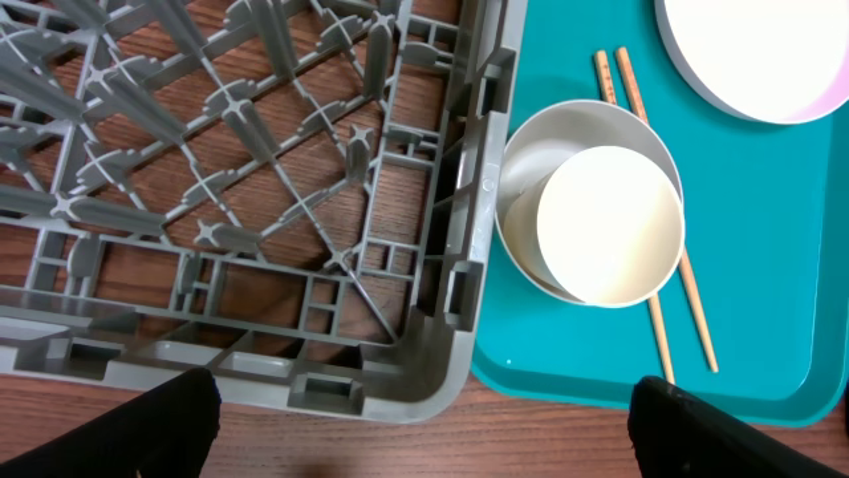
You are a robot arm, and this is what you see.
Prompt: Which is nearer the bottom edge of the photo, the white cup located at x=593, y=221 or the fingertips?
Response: The fingertips

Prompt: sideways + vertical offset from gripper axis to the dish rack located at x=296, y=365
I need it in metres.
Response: 0.058 metres left, then 0.066 metres down

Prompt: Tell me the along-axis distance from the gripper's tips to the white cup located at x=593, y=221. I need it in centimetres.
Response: About 11.8 centimetres

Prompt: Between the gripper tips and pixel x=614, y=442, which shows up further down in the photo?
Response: Pixel x=614, y=442

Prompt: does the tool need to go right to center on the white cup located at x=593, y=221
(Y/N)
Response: Y

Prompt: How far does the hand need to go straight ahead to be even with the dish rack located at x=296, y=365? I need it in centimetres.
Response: About 8.0 centimetres

